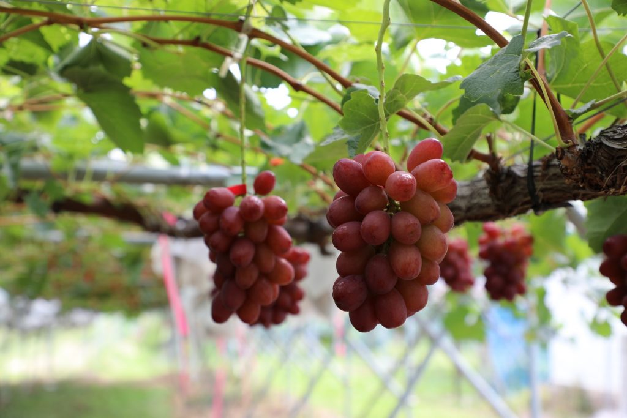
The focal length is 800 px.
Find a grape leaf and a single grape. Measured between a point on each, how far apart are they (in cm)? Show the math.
Grape leaf: pixel (496, 81), depth: about 68.1 cm
Single grape: pixel (422, 207), depth: about 64.0 cm
Difference in the image plane: about 12.8 cm
Depth difference = 68.1 - 64.0 = 4.1 cm
Total distance = sqrt(difference in the image plane^2 + depth difference^2) = sqrt(12.8^2 + 4.1^2) = 13.4 cm
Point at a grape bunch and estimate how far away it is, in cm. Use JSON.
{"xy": [389, 234], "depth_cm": 63.7}
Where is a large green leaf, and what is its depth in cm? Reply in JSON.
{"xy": [180, 69], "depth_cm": 100.3}
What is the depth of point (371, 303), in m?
0.66
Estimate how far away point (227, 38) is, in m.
0.94
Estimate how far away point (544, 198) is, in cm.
82.1
